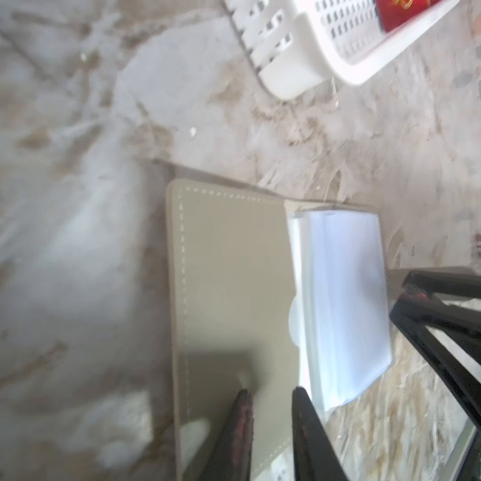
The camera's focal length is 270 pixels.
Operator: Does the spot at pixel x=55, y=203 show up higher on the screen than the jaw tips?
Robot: Yes
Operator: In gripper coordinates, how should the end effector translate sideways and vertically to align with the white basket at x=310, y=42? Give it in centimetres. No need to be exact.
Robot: Right by 1 centimetre / up by 11 centimetres
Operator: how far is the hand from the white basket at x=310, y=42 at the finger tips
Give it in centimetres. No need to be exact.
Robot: Approx. 12 centimetres
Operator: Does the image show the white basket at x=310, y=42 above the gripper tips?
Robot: Yes
